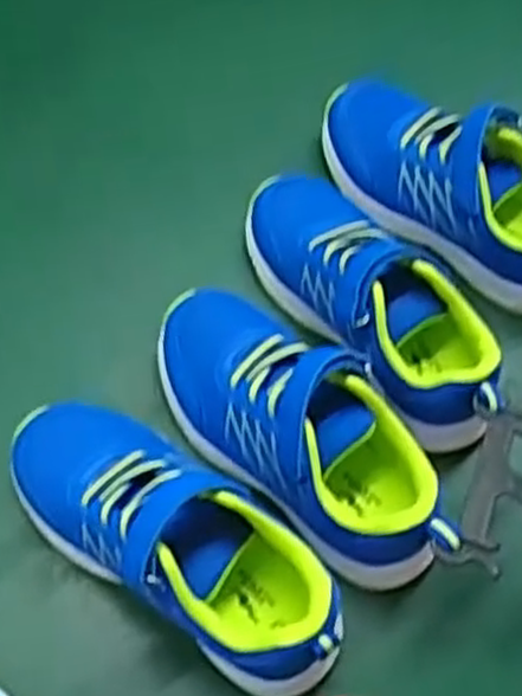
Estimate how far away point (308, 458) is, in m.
0.456
